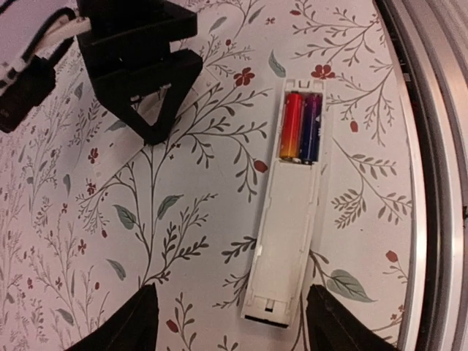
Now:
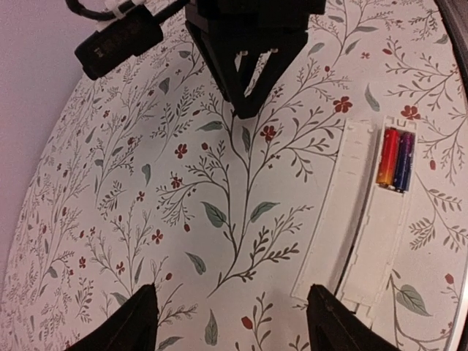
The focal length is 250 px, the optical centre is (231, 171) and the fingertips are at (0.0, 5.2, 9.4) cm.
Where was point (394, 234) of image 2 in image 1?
[305, 214]
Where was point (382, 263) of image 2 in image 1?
[295, 250]
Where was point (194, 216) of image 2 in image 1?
[109, 220]
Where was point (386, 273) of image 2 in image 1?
[301, 260]
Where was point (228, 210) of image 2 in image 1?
[137, 210]
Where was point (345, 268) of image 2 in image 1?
[252, 261]
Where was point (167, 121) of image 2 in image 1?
[81, 127]
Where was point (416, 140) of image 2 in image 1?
[325, 100]
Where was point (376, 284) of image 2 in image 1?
[291, 275]
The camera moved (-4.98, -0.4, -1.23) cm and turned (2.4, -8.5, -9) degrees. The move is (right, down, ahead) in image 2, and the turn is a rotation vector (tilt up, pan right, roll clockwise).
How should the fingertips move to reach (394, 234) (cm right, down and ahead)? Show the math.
Same point in image 1: (305, 214)
Lens distortion: too large to triangulate
Estimated depth ≈ 13.1 cm
Right of the camera ≈ 10.2 cm
Down from the camera ≈ 3.9 cm
From the fingertips = (right, down, depth) − fingertips = (10.2, 3.9, 13.1) − (0.0, 5.2, 9.4) = (10.2, -1.3, 3.7) cm
Is that point where the fingertips would close? no
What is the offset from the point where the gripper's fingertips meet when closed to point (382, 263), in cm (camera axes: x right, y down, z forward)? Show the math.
Same point in image 1: (295, 250)
Lens distortion: too large to triangulate
Estimated depth ≈ 12.8 cm
Right of the camera ≈ 9.3 cm
Down from the camera ≈ 5.6 cm
From the fingertips = (right, down, depth) − fingertips = (9.3, 5.6, 12.8) − (0.0, 5.2, 9.4) = (9.3, 0.4, 3.4) cm
Is that point where the fingertips would close? no
